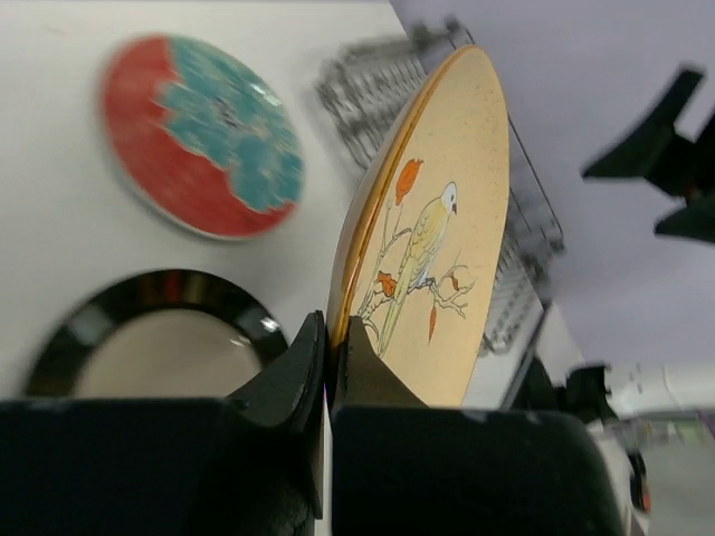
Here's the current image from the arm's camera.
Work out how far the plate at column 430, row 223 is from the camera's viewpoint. That's 210mm.
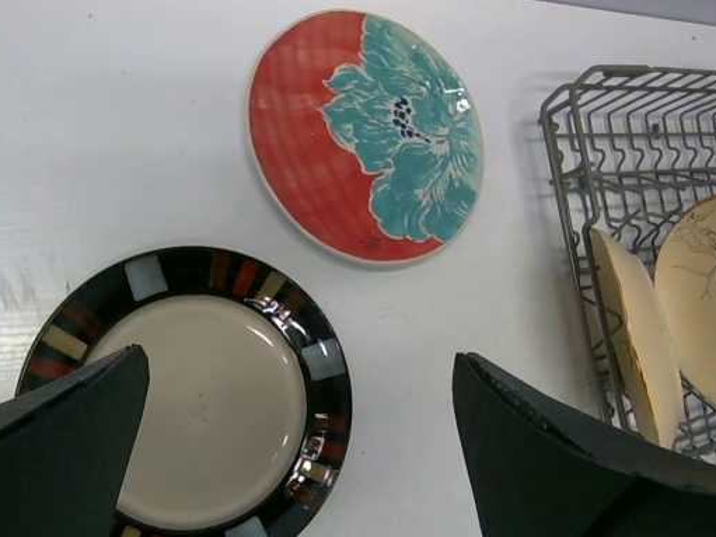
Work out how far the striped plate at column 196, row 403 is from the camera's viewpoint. That's 370mm.
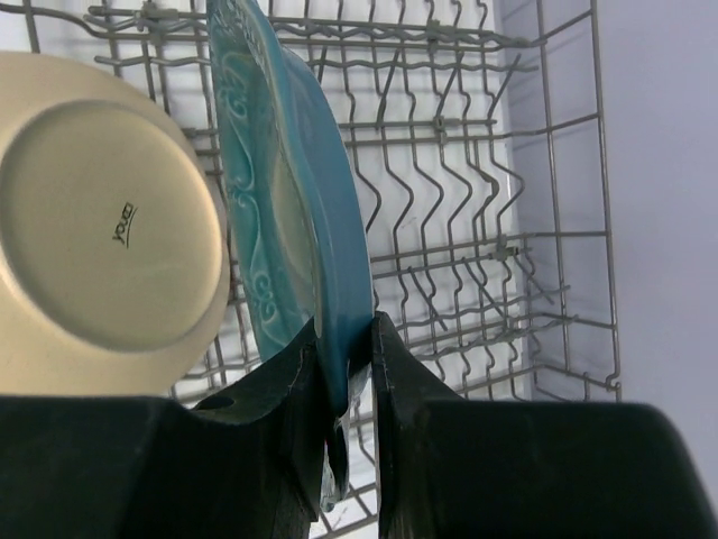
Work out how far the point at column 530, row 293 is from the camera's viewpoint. That's 455mm.
